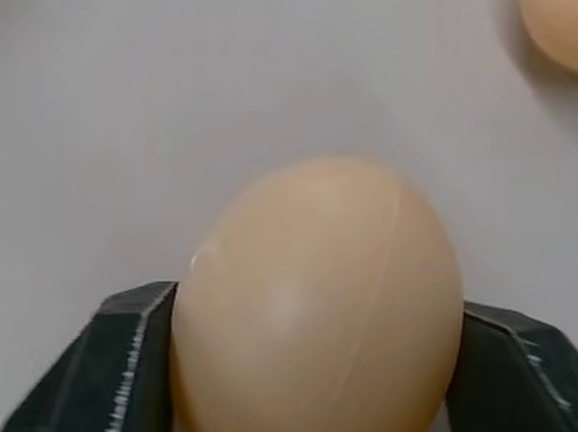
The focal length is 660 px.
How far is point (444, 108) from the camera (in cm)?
12.5
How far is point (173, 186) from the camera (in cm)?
10.9
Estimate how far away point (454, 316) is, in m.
0.08
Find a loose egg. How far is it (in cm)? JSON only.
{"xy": [315, 326], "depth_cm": 7.5}
